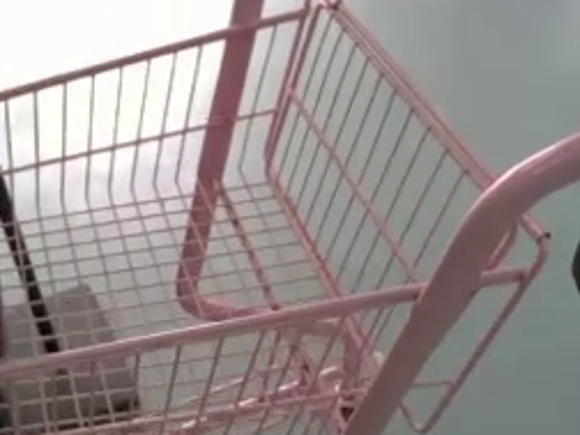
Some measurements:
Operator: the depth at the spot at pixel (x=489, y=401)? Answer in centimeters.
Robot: Somewhere near 138 centimeters.
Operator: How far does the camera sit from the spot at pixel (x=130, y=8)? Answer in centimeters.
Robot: It's roughly 242 centimeters from the lens.
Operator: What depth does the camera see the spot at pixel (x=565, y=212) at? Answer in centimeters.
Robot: Depth: 177 centimeters.
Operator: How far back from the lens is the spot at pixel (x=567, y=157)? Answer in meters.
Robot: Close to 0.43 meters.
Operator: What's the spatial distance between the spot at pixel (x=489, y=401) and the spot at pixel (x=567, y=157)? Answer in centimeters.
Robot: About 104 centimeters, straight-line.
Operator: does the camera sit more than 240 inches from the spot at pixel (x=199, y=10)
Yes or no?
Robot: no
